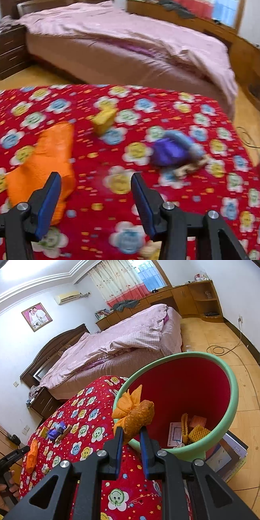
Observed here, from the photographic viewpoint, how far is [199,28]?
229.3 centimetres

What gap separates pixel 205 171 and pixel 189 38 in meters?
1.461

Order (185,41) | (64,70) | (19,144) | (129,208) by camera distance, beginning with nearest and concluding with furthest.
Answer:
(129,208)
(19,144)
(185,41)
(64,70)

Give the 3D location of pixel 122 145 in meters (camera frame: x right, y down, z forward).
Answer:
(-0.012, 0.022, 0.229)

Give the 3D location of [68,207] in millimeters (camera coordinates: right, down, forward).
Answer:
(-66, 87, 152)

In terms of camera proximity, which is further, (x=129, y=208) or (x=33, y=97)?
(x=33, y=97)

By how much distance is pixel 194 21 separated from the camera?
2.274m

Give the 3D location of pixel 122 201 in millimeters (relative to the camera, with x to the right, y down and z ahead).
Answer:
(-6, 83, 172)

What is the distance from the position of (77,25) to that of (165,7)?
7.754 feet

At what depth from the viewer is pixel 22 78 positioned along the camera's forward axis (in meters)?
1.269

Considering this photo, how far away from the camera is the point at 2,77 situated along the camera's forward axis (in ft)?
3.953

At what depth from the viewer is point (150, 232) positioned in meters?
0.068

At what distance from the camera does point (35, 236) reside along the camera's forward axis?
0.172 feet

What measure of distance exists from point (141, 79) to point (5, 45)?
139.8 centimetres

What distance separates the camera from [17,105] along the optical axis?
0.246 meters

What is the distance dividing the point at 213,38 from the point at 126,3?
2.164 m

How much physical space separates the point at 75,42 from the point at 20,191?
43.68 inches

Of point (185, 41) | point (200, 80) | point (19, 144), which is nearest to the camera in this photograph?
point (19, 144)

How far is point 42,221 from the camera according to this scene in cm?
6.3

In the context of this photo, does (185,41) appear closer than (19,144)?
No

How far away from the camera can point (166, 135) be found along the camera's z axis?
0.233 m

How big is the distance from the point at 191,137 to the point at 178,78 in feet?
1.924

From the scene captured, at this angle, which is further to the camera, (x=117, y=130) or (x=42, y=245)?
(x=117, y=130)
